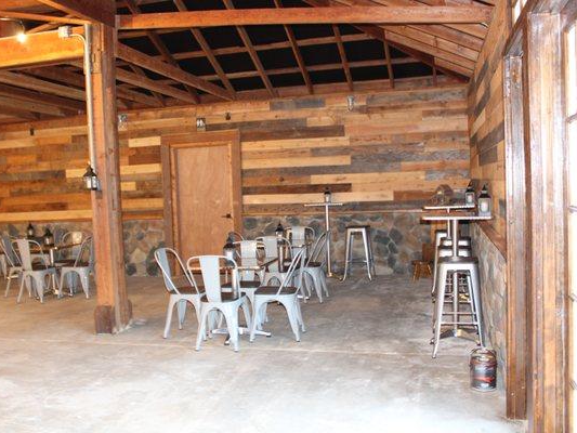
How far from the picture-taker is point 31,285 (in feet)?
26.2

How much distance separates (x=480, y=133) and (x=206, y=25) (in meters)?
3.03

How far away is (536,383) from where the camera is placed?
2544 millimetres

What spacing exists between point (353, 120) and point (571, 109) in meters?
6.15

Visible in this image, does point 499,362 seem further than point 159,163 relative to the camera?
No

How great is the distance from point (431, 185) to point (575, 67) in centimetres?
600

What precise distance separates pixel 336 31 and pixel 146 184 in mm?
4205

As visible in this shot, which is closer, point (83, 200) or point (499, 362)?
point (499, 362)

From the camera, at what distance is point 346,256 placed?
323 inches

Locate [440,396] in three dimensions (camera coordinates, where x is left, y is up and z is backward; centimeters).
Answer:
(-97, -116, -365)

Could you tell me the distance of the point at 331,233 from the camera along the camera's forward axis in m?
8.61

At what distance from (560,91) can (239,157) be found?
22.0 feet

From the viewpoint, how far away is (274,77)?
8365 millimetres

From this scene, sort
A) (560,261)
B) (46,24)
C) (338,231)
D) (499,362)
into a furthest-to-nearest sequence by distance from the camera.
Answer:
(338,231)
(46,24)
(499,362)
(560,261)

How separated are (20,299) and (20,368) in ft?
10.2

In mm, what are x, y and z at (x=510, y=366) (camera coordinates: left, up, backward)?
(-1210, -818, -3116)

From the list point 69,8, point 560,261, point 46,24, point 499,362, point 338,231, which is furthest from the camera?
point 338,231

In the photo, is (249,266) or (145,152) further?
(145,152)

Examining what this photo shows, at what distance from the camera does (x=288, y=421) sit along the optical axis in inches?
133

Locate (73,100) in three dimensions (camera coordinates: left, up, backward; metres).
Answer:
(3.46, 1.87, -9.07)

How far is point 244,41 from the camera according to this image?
7.06 m

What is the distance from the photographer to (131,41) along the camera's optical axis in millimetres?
7409

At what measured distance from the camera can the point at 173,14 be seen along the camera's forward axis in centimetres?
556
